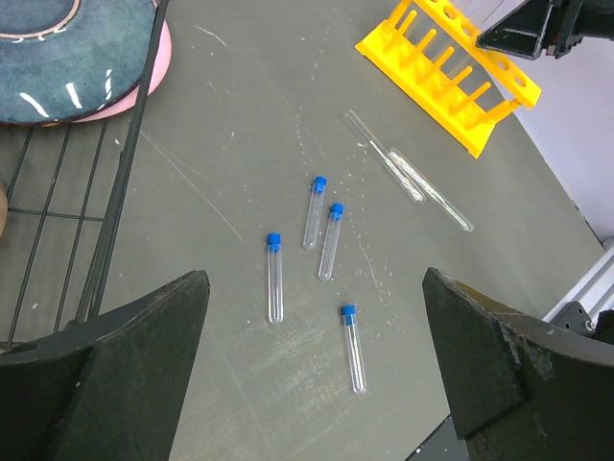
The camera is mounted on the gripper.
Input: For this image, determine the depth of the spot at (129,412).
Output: Approximately 8.9 cm.
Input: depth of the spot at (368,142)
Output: Approximately 47.5 cm.
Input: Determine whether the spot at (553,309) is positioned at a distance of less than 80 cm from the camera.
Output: Yes.
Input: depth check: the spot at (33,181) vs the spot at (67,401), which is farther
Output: The spot at (33,181).
